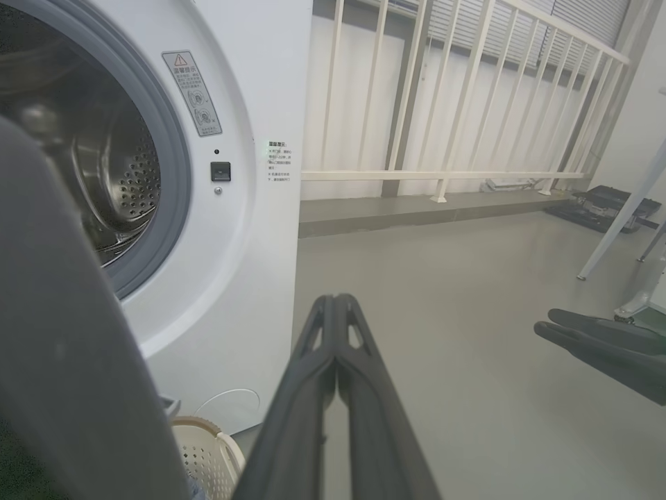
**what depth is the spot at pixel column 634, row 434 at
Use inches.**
About 26.1 in

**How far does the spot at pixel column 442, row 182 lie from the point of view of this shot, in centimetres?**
About 158.6 cm

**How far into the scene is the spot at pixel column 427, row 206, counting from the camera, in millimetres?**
About 1574 mm

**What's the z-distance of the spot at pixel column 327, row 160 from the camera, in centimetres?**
About 138.4 cm

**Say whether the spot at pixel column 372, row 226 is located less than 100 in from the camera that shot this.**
Yes

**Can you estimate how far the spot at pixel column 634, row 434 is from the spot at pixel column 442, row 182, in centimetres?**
About 115.3 cm

